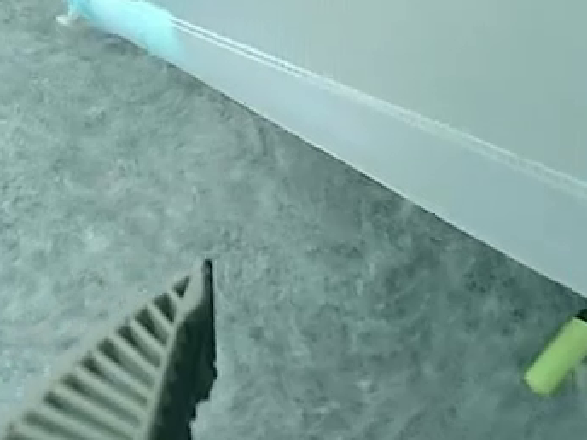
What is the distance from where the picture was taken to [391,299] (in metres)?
0.23

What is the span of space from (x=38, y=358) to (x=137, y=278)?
3.6cm

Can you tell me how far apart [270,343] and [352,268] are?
0.03 m

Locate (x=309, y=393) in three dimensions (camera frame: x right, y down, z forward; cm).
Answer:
(0.5, 4.9, 22.3)

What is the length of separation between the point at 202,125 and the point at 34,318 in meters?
0.07

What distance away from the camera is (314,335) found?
0.23m

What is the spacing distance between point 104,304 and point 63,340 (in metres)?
0.01

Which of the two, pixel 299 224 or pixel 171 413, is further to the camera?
pixel 299 224

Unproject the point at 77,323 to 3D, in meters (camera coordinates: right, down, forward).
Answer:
(-0.062, 0.030, 0.225)

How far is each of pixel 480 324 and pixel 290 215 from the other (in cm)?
6.2

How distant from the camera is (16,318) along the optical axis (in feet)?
0.74

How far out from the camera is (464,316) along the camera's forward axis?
0.23m

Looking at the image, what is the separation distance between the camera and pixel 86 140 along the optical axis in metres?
0.23

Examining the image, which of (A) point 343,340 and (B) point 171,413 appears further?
(A) point 343,340

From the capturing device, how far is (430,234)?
228mm

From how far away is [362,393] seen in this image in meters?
0.22

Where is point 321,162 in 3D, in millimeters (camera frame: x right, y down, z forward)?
(8, -17, 230)

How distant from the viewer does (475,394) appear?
0.732ft

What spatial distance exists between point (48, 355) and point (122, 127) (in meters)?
0.07

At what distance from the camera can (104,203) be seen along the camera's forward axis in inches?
8.99

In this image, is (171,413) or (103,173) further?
(103,173)
